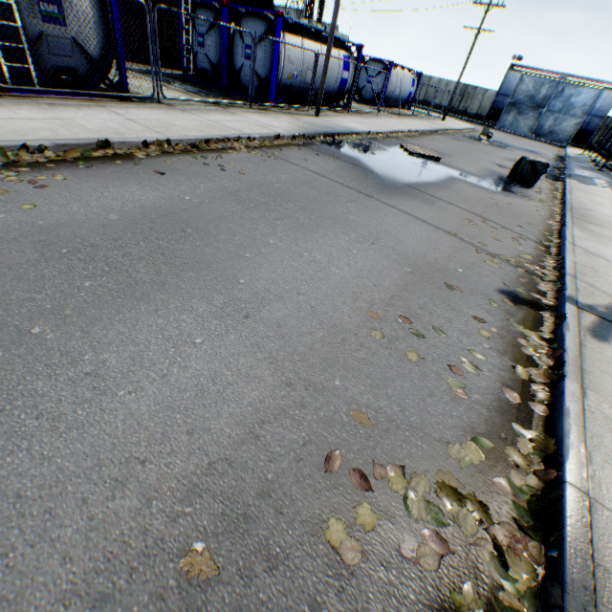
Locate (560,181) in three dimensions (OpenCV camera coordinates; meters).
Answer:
(11.31, -5.54, 13.59)

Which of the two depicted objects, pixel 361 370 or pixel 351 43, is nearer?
pixel 361 370

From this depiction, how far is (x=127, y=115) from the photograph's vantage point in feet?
24.0

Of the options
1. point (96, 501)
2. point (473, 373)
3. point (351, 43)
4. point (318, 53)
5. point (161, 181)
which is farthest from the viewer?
point (351, 43)

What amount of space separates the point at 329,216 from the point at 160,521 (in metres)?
4.74

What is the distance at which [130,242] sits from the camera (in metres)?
3.55

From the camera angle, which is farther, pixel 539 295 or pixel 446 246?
pixel 446 246

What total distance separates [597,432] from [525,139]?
42.2 meters

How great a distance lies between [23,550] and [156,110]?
9838 millimetres

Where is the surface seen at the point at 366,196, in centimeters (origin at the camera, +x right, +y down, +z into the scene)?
(131, -237, 662)

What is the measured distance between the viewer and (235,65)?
44.5 ft

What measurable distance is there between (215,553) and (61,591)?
651 millimetres

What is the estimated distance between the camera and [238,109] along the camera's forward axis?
11.0 meters

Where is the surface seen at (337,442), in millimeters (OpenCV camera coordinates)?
(217, 950, 2133)

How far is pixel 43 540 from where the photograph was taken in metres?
1.46

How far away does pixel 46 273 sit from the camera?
2879mm

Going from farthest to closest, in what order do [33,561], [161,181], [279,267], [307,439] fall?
[161,181], [279,267], [307,439], [33,561]

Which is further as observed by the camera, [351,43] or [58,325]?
[351,43]

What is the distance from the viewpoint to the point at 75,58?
7410 mm

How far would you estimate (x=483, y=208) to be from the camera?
301 inches

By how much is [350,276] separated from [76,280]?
2.92 m

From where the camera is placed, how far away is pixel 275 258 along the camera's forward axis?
3889mm

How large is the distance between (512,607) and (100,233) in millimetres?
4658
